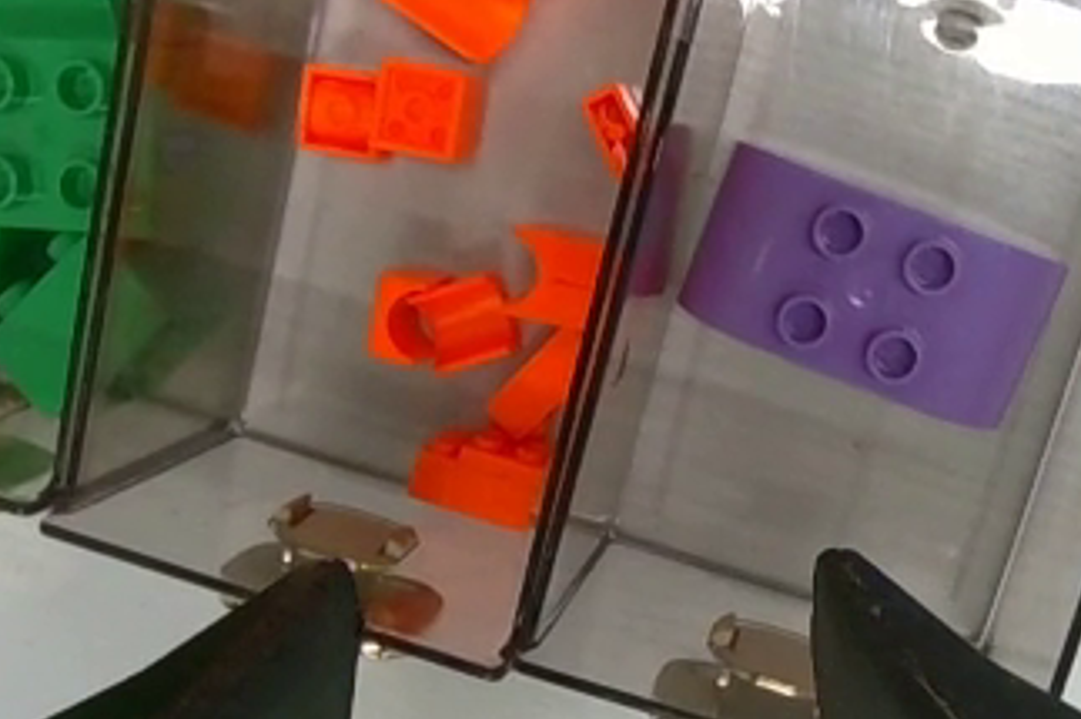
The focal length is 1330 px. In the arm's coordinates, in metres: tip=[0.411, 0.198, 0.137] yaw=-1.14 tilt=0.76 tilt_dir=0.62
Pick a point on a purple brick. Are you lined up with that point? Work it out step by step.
Purple brick: at (835, 279)
Spot straight below the gripper: (703, 442)
Error right in the image ~ 0.026 m
Error up in the image ~ 0.032 m
Image right, in the arm's axes = (cos(yaw), sin(yaw)) = (cos(-1.14), sin(-1.14)) = (0.418, -0.909)
Image up, in the arm's axes = (-sin(yaw), cos(yaw)) = (0.909, 0.418)
Move = error right * image right + error up * image up = 0.026 * (0.418, -0.909) + 0.032 * (0.909, 0.418) = (0.040, -0.010) m
New position = tip + move = (0.411, 0.198) + (0.040, -0.010) = (0.451, 0.188) m
Distance to move = sqrt(0.040**2 + (-0.010)**2) = 0.041 m
Lined up (within 0.02 m)? 0.041 >= 0.02, so no
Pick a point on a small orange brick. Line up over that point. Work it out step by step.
Small orange brick: at (426, 101)
Spot straight below the gripper: (703, 442)
Error right in the image ~ -0.046 m
Error up in the image ~ 0.063 m
Image right, in the arm's axes = (cos(yaw), sin(yaw)) = (cos(-1.14), sin(-1.14)) = (0.418, -0.909)
Image up, in the arm's axes = (-sin(yaw), cos(yaw)) = (0.909, 0.418)
Move = error right * image right + error up * image up = -0.046 * (0.418, -0.909) + 0.063 * (0.909, 0.418) = (0.038, 0.068) m
New position = tip + move = (0.411, 0.198) + (0.038, 0.068) = (0.449, 0.266) m
Distance to move = sqrt(0.038**2 + 0.068**2) = 0.078 m
Lined up before the move (within 0.02 m)? 0.078 >= 0.02, so no
